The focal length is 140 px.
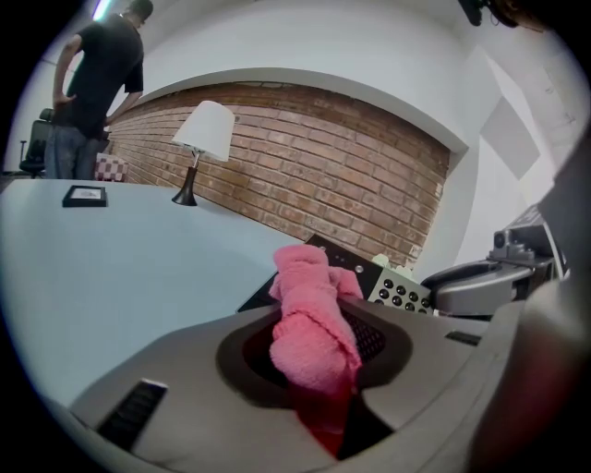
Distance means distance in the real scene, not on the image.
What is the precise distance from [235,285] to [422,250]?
2.304 ft

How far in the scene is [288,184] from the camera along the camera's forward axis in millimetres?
551

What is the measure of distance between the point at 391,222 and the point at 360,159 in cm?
28.5

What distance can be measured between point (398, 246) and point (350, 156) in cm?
42.0

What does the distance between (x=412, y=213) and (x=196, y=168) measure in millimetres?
859

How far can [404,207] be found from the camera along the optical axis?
493 millimetres

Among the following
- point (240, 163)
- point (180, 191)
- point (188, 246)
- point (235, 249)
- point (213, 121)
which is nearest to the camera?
point (188, 246)

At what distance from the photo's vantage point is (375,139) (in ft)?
1.557

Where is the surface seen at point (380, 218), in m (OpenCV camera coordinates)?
(0.324, -0.059, 0.514)

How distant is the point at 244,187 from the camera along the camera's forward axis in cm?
57.9

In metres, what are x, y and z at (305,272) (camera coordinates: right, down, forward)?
(0.003, 0.027, 0.094)

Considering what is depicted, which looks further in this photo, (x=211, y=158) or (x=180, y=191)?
(x=211, y=158)

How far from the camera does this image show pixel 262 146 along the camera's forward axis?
54.5 cm

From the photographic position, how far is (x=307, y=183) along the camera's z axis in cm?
54.1

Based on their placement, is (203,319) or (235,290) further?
(235,290)

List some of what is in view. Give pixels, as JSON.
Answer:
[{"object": "pink cloth", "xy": [313, 324]}]

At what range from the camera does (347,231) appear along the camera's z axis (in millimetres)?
541

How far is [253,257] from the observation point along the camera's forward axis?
28.4cm
